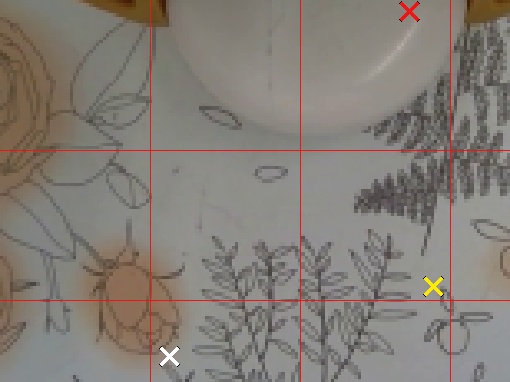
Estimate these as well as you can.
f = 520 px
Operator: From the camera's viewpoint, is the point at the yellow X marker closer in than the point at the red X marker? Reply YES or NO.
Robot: NO.
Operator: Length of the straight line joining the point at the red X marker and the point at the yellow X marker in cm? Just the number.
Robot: 5.4
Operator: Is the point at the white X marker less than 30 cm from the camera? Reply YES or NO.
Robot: YES.
